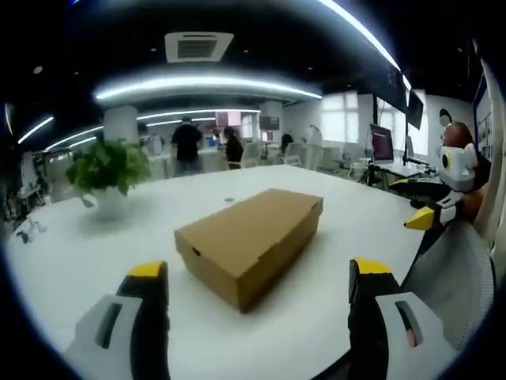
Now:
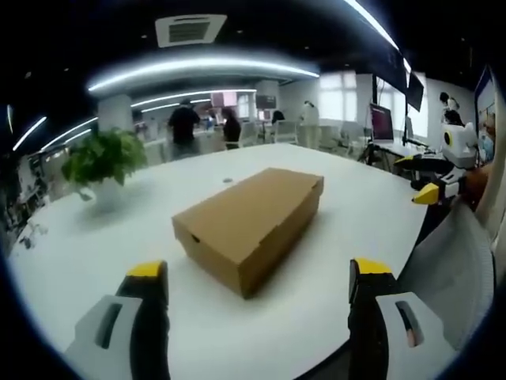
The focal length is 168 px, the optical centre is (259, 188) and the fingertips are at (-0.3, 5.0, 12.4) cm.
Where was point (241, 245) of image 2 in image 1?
[240, 259]
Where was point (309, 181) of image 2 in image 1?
[309, 202]
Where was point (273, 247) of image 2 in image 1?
[272, 264]
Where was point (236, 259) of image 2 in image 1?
[235, 272]
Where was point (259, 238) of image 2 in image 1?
[258, 254]
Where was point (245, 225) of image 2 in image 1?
[245, 242]
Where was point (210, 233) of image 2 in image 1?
[211, 247]
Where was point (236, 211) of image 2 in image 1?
[236, 229]
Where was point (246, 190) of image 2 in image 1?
[247, 209]
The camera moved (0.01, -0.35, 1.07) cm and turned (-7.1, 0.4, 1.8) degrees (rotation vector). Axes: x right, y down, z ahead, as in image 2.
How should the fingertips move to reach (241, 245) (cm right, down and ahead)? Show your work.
Same point in image 1: (240, 259)
Lens distortion: small
Without the rotation = (240, 259) rotated by (7.1, -0.4, -1.8) degrees = (241, 236)
Parallax in y = 236 - 245 = -9 px, too small to triangulate
Depth by eye ≈ 19.1 cm
Right of the camera ≈ -2.1 cm
Down from the camera ≈ 6.7 cm
Offset = (right, down, depth) - fingertips = (-2.1, 6.7, 19.1) - (-0.3, 5.0, 12.4) = (-1.8, 1.7, 6.7) cm
Between the fingers? no
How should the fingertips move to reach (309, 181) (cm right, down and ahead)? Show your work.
Same point in image 1: (309, 202)
Lens distortion: small
Without the rotation = (309, 202) rotated by (7.1, -0.4, -1.8) degrees = (308, 180)
Parallax in x = 308 - 309 = -1 px, too small to triangulate
Depth by eye ≈ 35.5 cm
Right of the camera ≈ 11.1 cm
Down from the camera ≈ -1.5 cm
Offset = (right, down, depth) - fingertips = (11.1, -1.5, 35.5) - (-0.3, 5.0, 12.4) = (11.4, -6.5, 23.1) cm
Between the fingers? no
